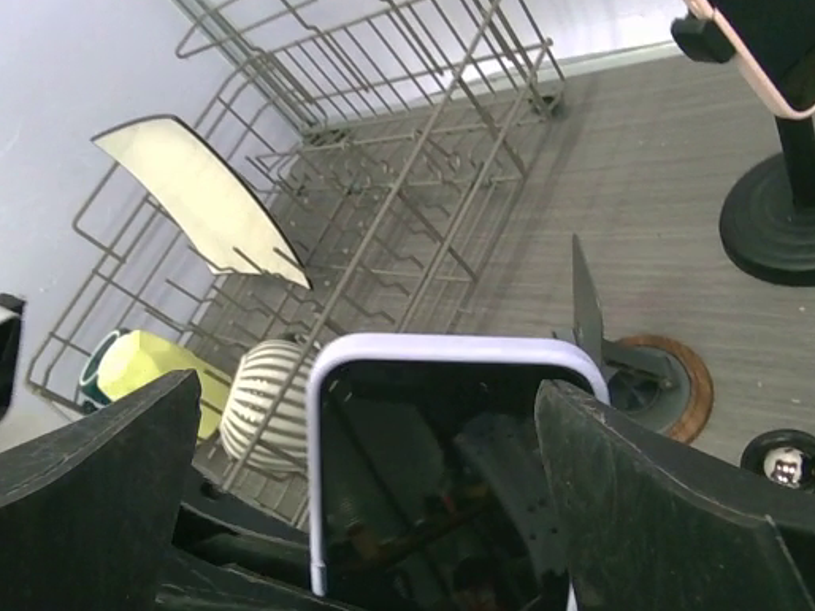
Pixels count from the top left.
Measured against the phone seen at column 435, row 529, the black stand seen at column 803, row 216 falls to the right in the image.
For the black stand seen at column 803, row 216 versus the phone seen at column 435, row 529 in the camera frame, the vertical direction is up.
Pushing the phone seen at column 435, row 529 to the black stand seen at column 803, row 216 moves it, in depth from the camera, farther
